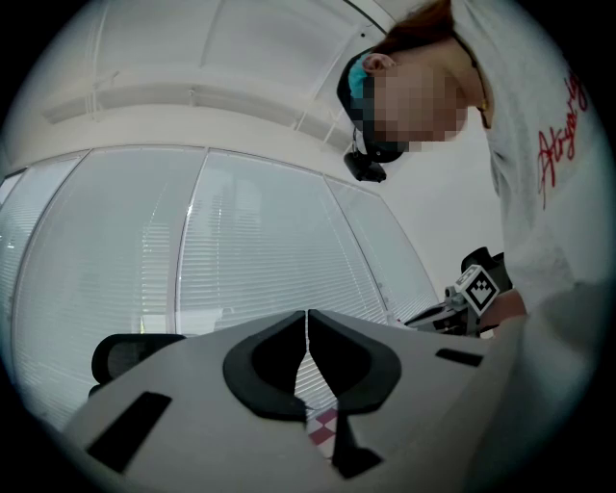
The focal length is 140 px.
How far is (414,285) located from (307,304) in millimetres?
1164

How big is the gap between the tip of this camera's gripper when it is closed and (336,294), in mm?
697

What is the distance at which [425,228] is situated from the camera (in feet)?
5.25

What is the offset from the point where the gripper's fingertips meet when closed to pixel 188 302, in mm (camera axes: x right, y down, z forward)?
(-449, 162, 314)

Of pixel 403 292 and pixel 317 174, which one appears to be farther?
pixel 317 174

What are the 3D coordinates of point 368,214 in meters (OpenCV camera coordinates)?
(0.638, -0.324, 1.462)

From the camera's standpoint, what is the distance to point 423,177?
1.63m

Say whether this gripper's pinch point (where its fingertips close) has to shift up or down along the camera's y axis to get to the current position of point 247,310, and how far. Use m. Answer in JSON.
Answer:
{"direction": "down", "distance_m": 0.208}

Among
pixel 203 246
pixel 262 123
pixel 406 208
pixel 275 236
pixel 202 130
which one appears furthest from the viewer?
pixel 406 208

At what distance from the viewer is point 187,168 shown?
2.268ft

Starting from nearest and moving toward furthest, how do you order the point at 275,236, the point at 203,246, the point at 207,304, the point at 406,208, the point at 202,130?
the point at 207,304, the point at 203,246, the point at 275,236, the point at 202,130, the point at 406,208

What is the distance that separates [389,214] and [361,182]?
23.11 inches

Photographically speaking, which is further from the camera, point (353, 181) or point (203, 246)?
point (353, 181)

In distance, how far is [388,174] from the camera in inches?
83.67

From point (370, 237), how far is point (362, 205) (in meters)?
0.46

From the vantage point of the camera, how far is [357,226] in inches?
47.77

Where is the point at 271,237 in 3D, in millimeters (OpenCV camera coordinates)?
(-193, -38, 756)

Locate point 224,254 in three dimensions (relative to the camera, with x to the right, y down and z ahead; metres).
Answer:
(-0.368, 0.045, 0.589)

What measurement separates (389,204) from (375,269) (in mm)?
1506

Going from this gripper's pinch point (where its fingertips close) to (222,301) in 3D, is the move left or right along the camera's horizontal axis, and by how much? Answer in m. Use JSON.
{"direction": "left", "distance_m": 0.336}

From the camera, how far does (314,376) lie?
47.5 centimetres

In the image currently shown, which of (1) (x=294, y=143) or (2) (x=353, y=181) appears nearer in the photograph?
(1) (x=294, y=143)

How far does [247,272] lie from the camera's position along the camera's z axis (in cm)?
59.9

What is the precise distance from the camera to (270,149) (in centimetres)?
125.1

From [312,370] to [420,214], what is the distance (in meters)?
2.14

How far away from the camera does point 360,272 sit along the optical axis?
0.93 m

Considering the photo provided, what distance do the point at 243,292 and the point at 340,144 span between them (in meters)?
2.70
